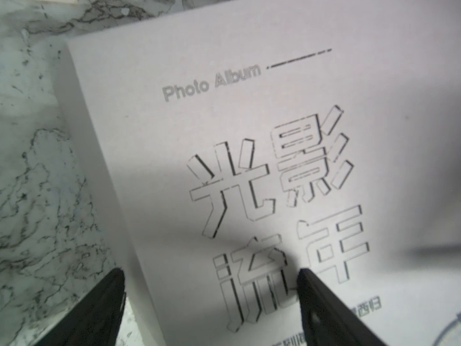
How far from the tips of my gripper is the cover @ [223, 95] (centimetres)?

7.4

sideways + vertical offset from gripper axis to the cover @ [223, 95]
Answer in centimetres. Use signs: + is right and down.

(0.7, -7.1)

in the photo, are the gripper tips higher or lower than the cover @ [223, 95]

lower

